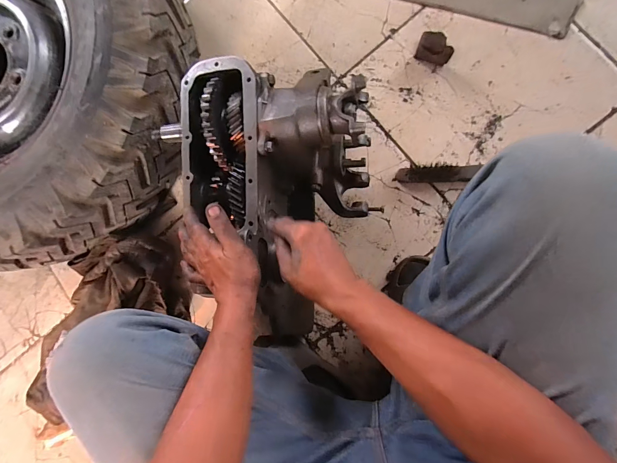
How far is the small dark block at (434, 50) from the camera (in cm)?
63.1
